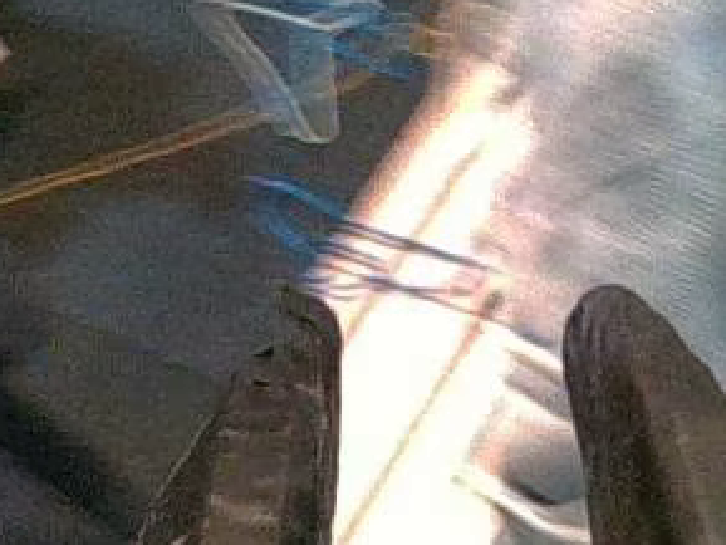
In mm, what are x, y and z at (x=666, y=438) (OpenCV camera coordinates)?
(23, 12, 77)

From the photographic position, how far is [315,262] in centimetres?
105.9

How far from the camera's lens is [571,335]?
9.9 cm

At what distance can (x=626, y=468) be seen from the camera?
0.082 m

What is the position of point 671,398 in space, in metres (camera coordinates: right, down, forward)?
(0.024, 0.010, 0.080)

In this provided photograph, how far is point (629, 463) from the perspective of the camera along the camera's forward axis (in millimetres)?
82

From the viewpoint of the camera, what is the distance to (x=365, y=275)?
3.402 ft

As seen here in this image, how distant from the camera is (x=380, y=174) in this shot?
1107 mm

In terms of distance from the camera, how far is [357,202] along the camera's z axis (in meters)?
1.091

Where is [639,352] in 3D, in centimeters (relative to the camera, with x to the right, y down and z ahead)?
(2.3, 0.7, 8.6)

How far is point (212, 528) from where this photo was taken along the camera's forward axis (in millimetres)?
70

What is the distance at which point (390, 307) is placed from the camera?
1008 mm
